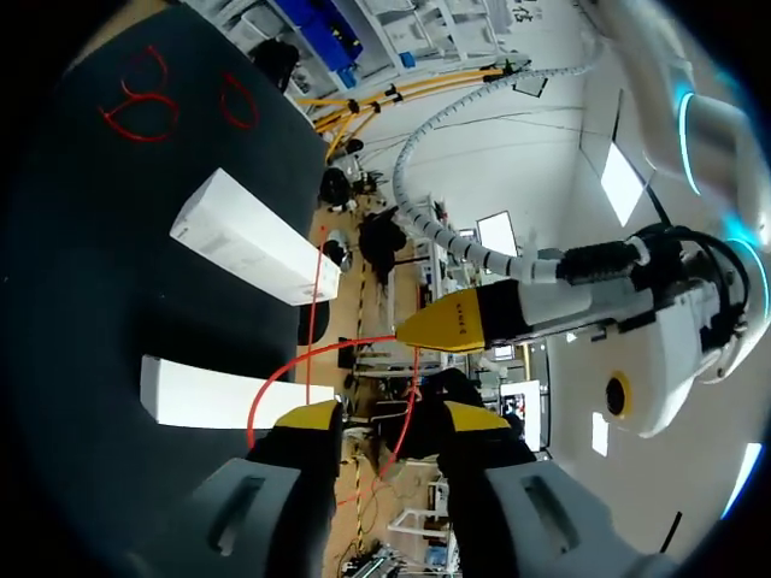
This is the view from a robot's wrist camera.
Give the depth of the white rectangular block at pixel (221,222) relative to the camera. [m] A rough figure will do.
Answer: The depth is 0.23 m.
